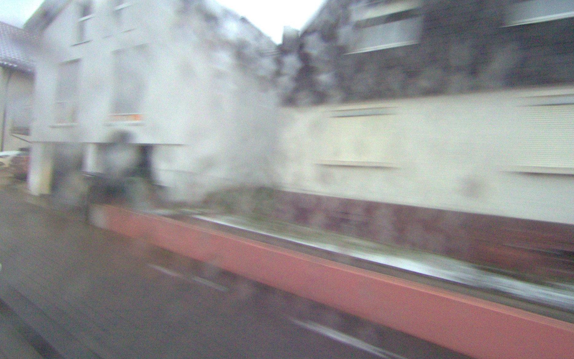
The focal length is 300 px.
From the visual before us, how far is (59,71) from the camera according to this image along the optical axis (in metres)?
11.7

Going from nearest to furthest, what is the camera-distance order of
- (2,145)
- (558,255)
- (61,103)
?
(558,255) < (61,103) < (2,145)

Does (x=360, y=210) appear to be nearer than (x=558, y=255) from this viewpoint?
No

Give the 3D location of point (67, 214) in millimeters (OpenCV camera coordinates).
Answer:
(-5493, 858, 7578)

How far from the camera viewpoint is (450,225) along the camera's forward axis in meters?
5.74

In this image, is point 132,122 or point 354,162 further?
point 132,122

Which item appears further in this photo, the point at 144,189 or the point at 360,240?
the point at 144,189

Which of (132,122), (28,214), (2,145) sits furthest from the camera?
(2,145)

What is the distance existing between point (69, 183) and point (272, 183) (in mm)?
7802

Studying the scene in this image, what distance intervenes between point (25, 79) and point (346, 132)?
78.0 ft

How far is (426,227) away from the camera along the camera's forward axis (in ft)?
19.5

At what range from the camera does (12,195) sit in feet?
33.3

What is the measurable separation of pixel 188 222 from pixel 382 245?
372 centimetres

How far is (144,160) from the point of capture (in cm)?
944

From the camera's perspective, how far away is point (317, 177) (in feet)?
24.4

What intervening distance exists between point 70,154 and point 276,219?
9.78 meters

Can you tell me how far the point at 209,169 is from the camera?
8854mm

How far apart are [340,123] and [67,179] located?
10.7m

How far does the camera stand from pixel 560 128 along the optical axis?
197 inches

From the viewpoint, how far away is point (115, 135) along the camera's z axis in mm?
9533

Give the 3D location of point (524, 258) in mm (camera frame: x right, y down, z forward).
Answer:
(3049, 978, 3871)

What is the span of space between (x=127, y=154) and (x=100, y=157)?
4.15 feet

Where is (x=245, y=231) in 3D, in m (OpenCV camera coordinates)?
(-0.73, 0.88, 5.30)
